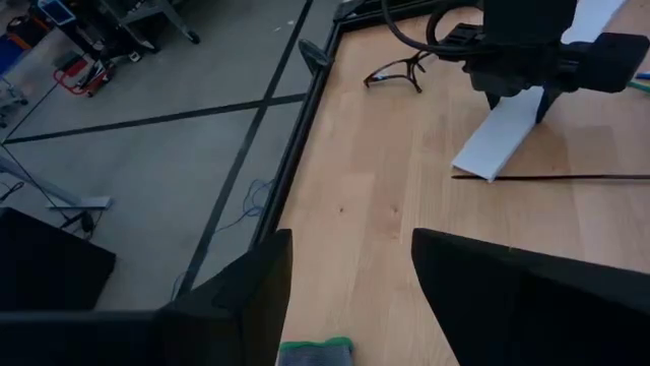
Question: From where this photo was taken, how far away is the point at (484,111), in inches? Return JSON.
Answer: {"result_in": 16.8}

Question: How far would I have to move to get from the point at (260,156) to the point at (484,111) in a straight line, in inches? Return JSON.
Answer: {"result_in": 61.4}

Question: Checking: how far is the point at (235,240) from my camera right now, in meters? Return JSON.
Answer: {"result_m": 1.593}

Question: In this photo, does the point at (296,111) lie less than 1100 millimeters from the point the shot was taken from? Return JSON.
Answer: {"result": false}

